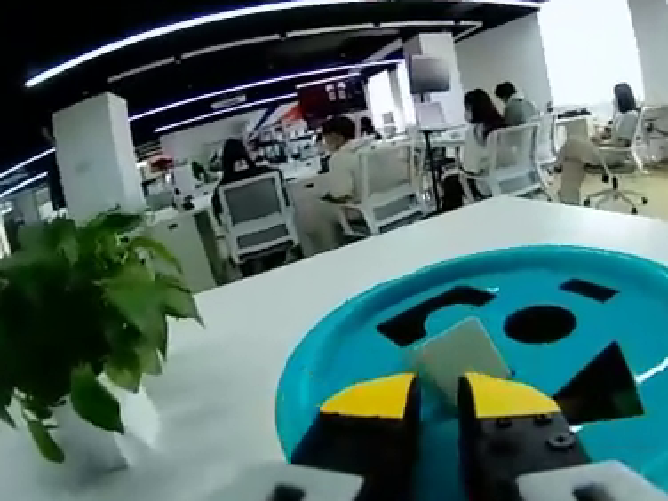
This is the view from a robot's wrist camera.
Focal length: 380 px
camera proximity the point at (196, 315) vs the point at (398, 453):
point at (398, 453)
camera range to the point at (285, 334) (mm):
624
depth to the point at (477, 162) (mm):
2381
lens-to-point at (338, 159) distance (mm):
2500
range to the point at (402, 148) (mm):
2484
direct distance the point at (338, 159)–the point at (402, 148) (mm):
450
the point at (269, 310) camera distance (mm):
735
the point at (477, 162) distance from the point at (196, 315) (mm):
2363
